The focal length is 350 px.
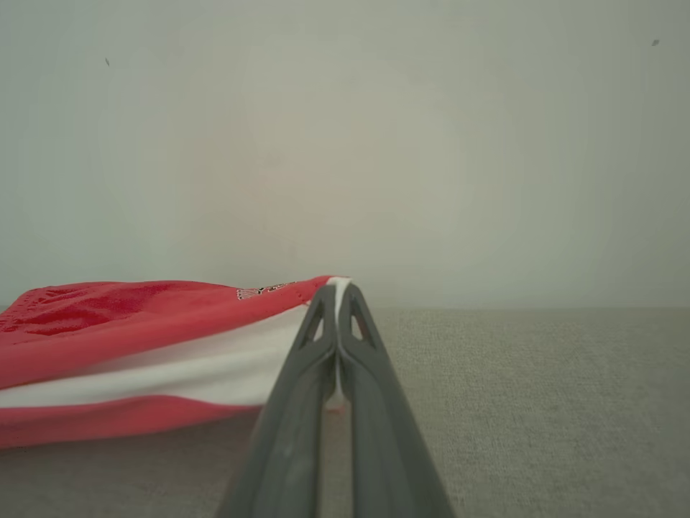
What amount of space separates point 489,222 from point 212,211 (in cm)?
36.5

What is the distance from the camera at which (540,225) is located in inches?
16.59

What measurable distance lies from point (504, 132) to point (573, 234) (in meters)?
0.148

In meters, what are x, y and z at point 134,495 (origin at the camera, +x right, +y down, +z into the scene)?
(-0.103, 0.116, 0.163)

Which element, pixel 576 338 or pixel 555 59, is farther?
pixel 555 59

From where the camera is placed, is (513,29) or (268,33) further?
(268,33)

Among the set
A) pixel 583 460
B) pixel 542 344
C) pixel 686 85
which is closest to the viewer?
pixel 583 460

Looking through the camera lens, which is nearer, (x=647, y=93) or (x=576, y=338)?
(x=576, y=338)

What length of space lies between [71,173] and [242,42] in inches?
12.33

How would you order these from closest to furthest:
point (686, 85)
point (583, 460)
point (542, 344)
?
point (583, 460) → point (542, 344) → point (686, 85)

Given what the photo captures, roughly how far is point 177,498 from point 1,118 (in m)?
0.607

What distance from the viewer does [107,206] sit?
51.9cm

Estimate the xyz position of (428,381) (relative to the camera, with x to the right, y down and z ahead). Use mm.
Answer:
(55, 81, 228)

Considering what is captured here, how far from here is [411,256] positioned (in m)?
0.468

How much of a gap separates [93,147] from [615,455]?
63.1 cm

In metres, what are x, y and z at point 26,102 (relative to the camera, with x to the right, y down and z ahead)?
(-0.428, -0.211, 0.483)

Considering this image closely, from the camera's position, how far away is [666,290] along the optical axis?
41.5 cm

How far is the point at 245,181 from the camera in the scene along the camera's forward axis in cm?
47.5

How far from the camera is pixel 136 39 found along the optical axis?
435 mm

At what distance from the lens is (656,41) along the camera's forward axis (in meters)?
0.336

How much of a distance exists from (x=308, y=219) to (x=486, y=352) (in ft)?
0.967

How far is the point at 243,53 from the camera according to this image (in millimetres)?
422

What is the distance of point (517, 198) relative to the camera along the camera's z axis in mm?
416
